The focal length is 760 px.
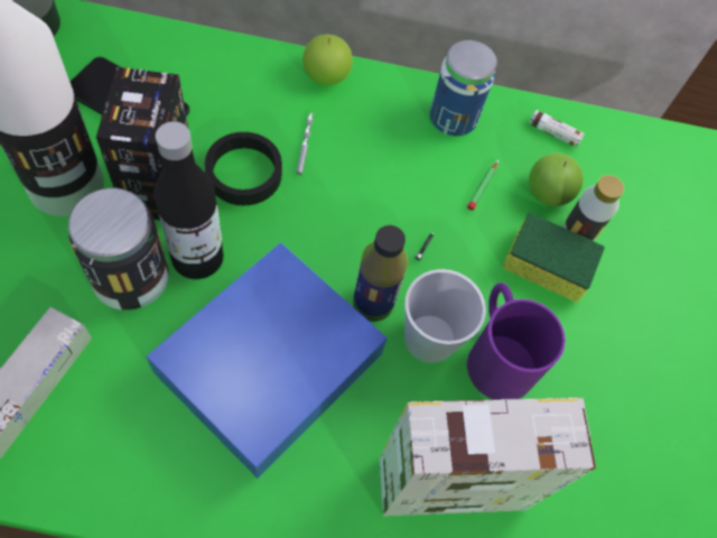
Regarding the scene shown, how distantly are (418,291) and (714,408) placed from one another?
364 millimetres

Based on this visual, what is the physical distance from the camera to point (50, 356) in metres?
0.772

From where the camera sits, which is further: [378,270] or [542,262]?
[542,262]

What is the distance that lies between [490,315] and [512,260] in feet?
0.256

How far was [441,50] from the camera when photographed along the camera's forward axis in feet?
4.430

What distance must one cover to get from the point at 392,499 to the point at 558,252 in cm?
35.5

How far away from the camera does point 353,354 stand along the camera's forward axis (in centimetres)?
78.9

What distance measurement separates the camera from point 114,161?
79.5 cm

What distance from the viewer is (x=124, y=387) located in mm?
804

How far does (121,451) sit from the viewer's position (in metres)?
0.774

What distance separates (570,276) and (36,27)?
60.9 centimetres

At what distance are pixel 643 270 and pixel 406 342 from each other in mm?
317

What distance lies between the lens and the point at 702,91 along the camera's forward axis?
2.139 m

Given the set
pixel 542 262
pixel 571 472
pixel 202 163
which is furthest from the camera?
pixel 202 163

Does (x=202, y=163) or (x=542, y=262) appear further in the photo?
(x=202, y=163)

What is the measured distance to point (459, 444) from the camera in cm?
60.6

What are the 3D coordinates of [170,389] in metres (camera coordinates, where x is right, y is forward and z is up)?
(-0.197, 0.798, -0.127)

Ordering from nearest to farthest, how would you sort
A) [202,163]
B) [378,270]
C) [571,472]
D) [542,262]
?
[571,472]
[378,270]
[542,262]
[202,163]

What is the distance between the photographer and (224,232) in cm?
89.9

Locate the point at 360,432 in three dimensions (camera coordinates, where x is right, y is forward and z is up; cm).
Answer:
(0.2, 80.5, -17.3)

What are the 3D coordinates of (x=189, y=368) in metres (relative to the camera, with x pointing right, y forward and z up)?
(-0.170, 0.766, -0.100)

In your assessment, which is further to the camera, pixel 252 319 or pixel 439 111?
pixel 439 111

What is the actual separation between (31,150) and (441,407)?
489 mm
